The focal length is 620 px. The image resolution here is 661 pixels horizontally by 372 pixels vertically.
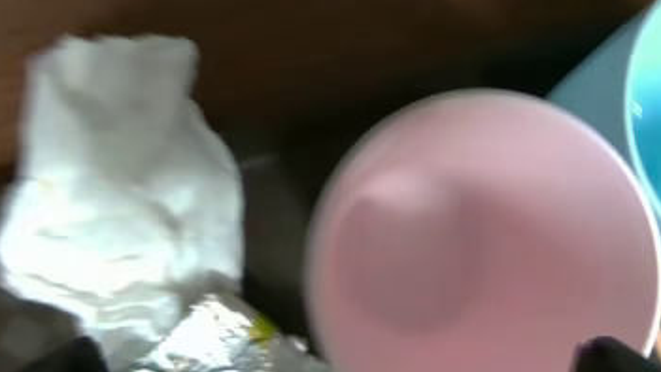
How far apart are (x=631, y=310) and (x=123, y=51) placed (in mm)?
152

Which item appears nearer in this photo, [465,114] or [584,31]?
[465,114]

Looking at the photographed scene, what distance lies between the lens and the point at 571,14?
0.225 m

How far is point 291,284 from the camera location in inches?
8.27

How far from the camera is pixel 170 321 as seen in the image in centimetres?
18.5

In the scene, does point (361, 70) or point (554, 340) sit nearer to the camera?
point (554, 340)

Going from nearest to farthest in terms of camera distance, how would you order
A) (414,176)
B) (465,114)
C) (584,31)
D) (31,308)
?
1. (465,114)
2. (414,176)
3. (31,308)
4. (584,31)

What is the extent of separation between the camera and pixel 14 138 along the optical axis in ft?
0.684

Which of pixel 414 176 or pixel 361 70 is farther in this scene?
pixel 361 70

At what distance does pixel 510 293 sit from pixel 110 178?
11.3 centimetres

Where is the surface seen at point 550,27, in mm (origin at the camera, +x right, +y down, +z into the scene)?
(82, -59, 224)

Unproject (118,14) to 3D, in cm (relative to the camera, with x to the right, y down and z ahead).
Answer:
(-7.5, -6.1, 21.4)

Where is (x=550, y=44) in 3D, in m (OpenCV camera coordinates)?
(0.082, -0.053, 0.223)

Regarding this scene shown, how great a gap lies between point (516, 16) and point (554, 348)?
0.132 meters

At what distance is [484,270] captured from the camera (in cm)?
15.9

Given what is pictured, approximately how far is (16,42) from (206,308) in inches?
4.55

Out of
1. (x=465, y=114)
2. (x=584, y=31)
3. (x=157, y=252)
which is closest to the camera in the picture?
(x=465, y=114)

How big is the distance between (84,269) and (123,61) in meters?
0.062

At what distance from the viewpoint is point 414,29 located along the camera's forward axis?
0.221 metres

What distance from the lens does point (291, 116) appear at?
0.704ft

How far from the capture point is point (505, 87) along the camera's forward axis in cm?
22.0

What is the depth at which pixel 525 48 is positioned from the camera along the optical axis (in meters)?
0.223

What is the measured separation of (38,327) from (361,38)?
146 millimetres
